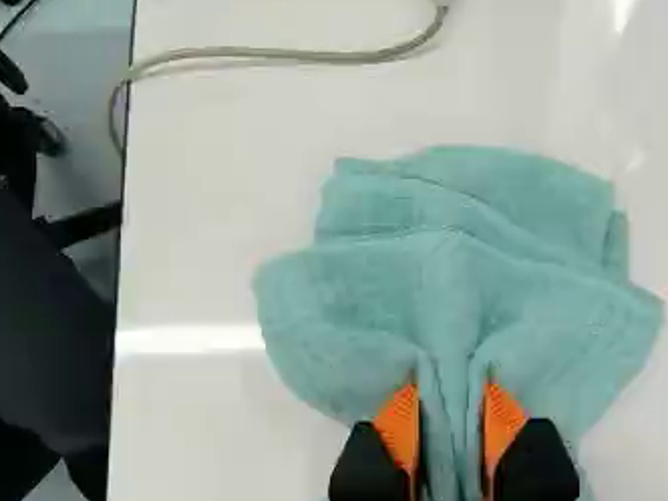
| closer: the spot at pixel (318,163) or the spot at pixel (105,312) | spot at pixel (318,163) |
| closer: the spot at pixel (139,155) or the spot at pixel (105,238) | spot at pixel (139,155) |
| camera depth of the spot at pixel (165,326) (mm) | 237 |
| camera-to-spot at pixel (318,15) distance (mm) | 272 |
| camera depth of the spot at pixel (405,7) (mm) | 265 |
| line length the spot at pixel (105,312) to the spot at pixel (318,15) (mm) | 379 |
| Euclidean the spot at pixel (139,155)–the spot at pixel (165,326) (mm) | 86 |
